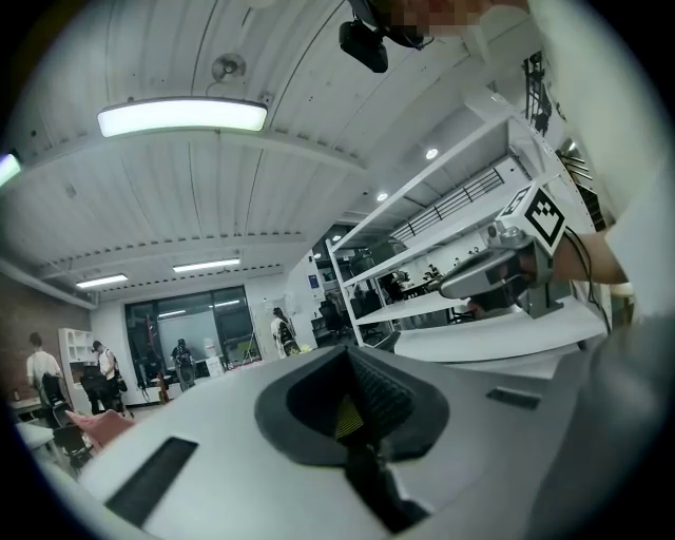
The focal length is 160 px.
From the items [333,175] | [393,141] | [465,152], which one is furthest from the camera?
[333,175]

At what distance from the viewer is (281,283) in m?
4.778

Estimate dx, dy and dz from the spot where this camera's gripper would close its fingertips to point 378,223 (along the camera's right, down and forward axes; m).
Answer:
(0.354, -0.506, 1.381)

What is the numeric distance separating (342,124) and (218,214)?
2018 mm

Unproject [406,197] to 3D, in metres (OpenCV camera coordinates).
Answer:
(0.543, -0.595, 1.198)

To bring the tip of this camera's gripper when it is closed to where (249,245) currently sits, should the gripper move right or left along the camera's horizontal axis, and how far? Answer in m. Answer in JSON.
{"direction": "left", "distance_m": 1.708}

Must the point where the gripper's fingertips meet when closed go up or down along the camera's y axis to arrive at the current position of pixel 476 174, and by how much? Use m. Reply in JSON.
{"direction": "up", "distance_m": 0.916}

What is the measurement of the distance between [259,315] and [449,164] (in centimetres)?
481.1

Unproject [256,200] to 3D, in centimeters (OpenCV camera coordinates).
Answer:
(-119.7, -98.5, 202.5)

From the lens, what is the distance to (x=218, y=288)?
3880 mm

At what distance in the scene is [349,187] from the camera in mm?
2221

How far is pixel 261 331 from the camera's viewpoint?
153.71 inches

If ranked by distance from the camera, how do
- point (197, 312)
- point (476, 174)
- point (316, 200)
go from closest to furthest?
point (476, 174) → point (316, 200) → point (197, 312)

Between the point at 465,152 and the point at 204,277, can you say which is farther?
the point at 204,277

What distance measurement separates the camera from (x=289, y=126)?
3.891 ft

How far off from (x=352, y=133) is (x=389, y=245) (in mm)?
1355

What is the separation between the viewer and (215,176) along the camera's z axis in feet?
4.512

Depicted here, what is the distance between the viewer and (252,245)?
9.062 ft

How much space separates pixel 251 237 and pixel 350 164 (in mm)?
2196

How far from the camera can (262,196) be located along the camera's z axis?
199.7 cm

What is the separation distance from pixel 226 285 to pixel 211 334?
142.8cm

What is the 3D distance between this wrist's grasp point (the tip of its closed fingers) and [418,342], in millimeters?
1686

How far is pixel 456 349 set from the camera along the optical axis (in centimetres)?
102.3

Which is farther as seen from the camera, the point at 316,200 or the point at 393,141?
the point at 316,200

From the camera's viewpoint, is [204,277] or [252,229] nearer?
[252,229]

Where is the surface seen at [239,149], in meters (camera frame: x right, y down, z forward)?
(-1.013, -1.215, 1.220)

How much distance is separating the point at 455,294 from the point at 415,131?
2082 mm
